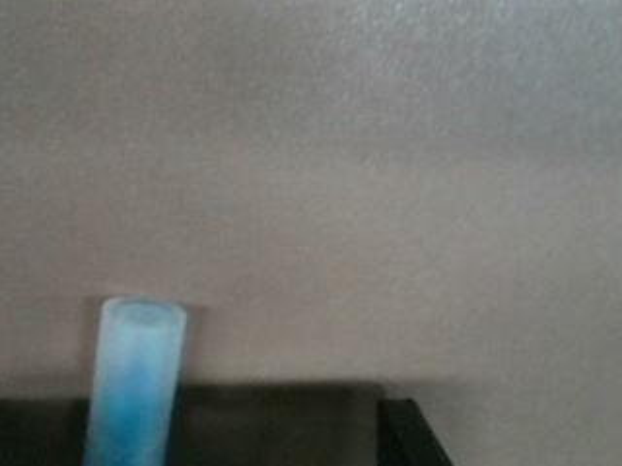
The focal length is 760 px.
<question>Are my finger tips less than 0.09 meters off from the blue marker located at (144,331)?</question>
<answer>Yes</answer>
